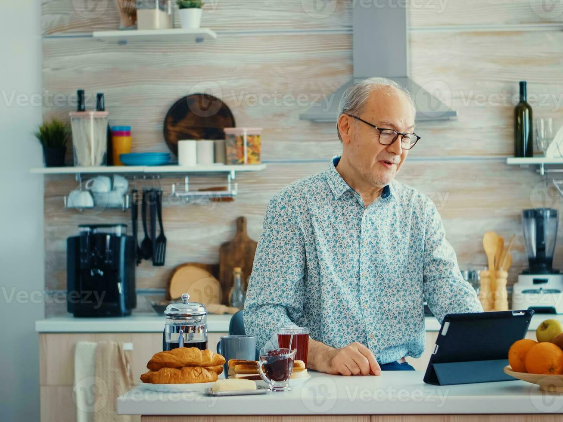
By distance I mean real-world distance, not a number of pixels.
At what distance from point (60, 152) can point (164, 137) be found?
51cm

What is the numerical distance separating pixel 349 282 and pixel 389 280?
12 centimetres

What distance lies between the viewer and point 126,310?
352 cm

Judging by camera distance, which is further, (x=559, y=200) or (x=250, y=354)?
(x=559, y=200)

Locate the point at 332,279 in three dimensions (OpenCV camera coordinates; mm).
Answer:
(144, 194, 2082)

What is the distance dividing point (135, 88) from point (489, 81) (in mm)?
1787

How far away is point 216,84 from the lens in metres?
3.74

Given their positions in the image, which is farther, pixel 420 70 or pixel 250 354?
pixel 420 70

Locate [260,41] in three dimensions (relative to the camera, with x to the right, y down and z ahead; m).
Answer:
(-0.10, -0.85, 3.71)

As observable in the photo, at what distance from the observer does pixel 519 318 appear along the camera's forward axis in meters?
1.64

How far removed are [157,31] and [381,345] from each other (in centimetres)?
211

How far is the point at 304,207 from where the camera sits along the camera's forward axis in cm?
212

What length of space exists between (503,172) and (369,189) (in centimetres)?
171

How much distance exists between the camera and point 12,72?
150 inches

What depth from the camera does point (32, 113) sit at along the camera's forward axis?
12.4ft

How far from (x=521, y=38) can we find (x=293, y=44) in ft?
3.70

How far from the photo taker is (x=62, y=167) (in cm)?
359

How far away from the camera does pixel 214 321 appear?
331 centimetres

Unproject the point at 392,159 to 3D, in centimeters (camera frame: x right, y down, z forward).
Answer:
(31, -14, 203)

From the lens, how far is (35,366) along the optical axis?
3778mm

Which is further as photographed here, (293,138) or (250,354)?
(293,138)
